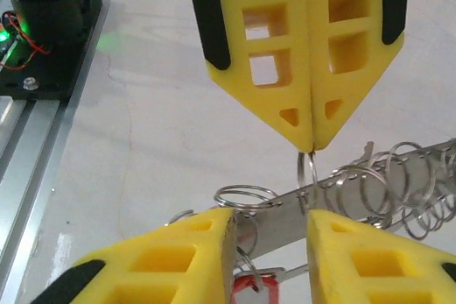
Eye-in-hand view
Input: Say the move that gets the fingers lined up with the red tag. Answer in metres.
Output: Left: 0.008 m, then down: 0.047 m.
